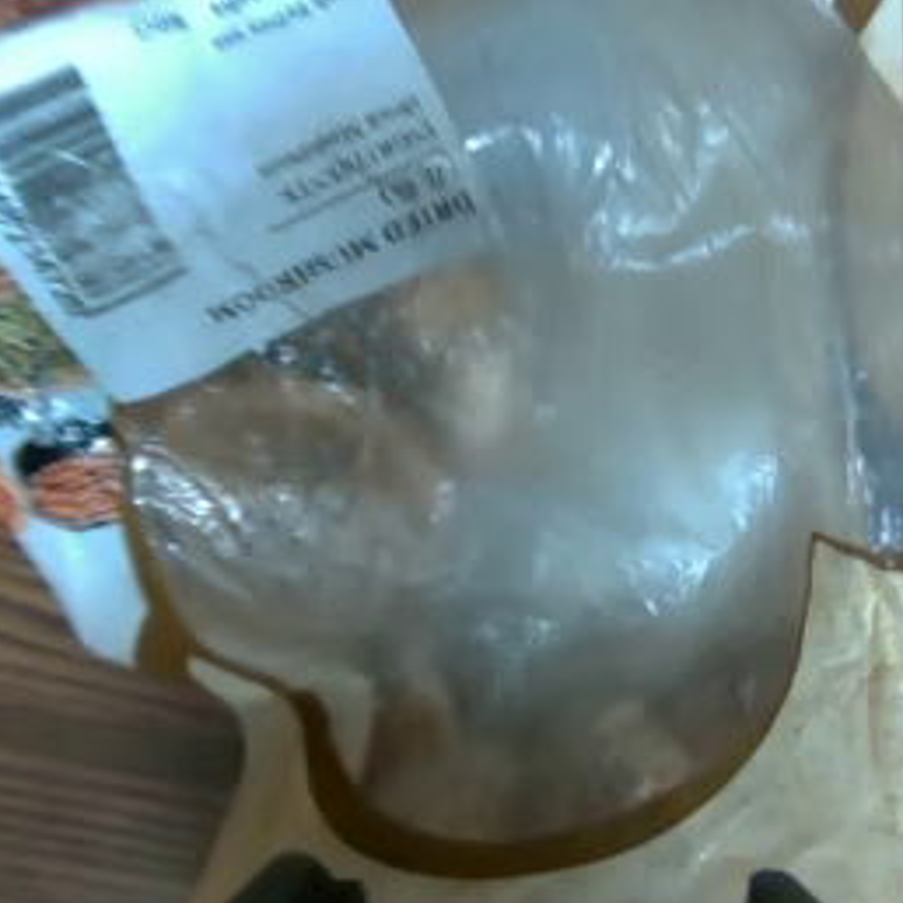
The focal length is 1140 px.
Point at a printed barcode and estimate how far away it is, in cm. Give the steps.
Position in the image: (117, 260)
Edges: (23, 217), (124, 170)
Apparent size = sqrt((124 - 23)**2 + (217 - 170)**2) = 111 px
Real size ~ 1.2 cm
Distance from the camera = focal length * real size / apparent size = 1140 * 1.2 / 111 = 12.3 cm
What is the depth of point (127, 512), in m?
0.141
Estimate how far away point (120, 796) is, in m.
0.190
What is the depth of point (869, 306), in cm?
13.4
